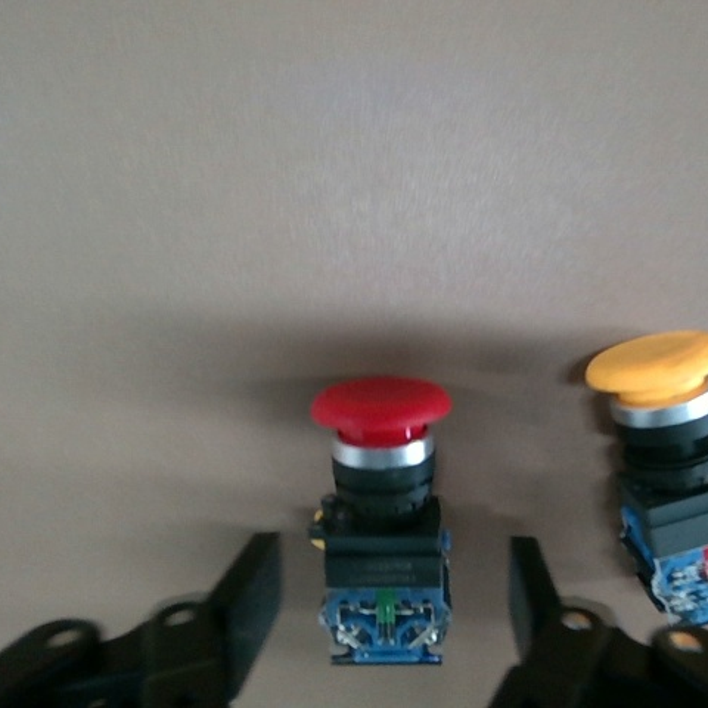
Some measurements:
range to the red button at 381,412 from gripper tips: 4.6 centimeters
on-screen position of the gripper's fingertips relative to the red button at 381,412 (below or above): below
